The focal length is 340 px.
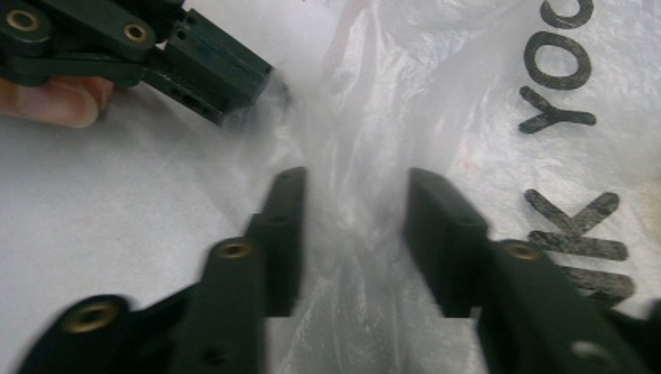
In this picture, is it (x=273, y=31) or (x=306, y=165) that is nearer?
(x=306, y=165)

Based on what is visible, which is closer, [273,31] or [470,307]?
[470,307]

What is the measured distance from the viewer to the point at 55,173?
4.73 inches

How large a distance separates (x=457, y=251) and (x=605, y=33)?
0.143m

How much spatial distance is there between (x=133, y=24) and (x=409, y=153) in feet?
0.290

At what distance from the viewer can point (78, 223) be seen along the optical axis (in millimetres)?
111

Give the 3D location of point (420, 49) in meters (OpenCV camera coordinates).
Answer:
(0.038, -0.059, 0.144)

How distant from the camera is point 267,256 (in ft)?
0.236

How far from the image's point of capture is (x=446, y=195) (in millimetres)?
84

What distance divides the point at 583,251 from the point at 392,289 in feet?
0.179

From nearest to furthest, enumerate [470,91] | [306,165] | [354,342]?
[354,342], [306,165], [470,91]

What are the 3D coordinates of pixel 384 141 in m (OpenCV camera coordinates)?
(0.018, -0.015, 0.114)

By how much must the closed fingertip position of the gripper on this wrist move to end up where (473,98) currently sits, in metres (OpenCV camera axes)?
(0.045, -0.040, 0.015)

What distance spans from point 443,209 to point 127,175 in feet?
0.351

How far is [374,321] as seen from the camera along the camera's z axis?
0.089 m

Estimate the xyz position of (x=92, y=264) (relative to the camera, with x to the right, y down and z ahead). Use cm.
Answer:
(-7.4, 2.4, 10.5)

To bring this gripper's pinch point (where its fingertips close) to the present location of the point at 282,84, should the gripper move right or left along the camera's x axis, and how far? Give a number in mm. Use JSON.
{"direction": "left", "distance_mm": 27}

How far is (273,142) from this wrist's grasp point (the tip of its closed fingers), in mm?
35

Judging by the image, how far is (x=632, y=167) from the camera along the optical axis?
0.348 feet

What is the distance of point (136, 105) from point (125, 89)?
0.035 ft

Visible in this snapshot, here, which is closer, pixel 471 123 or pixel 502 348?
pixel 502 348

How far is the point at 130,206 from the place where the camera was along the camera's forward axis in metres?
0.114

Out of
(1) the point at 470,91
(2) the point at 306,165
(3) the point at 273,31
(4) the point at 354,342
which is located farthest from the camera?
(3) the point at 273,31

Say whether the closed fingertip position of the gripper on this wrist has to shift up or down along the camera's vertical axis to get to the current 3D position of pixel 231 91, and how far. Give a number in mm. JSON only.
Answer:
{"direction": "up", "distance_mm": 38}

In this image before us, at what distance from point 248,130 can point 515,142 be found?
95mm

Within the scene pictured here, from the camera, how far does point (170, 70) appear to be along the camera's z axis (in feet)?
0.343

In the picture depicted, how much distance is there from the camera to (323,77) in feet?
0.440
